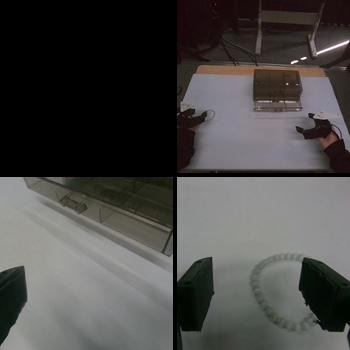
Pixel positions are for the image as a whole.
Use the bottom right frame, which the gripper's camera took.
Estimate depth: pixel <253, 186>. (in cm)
Approx. 19.0 cm.
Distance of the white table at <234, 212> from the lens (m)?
Approx. 0.161 m.
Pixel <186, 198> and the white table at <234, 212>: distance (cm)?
Approx. 5.6 cm.
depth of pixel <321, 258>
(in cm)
Approx. 14.9 cm.
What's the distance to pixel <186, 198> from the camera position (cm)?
Approx. 16.1 cm.
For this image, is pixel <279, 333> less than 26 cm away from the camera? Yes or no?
Yes.
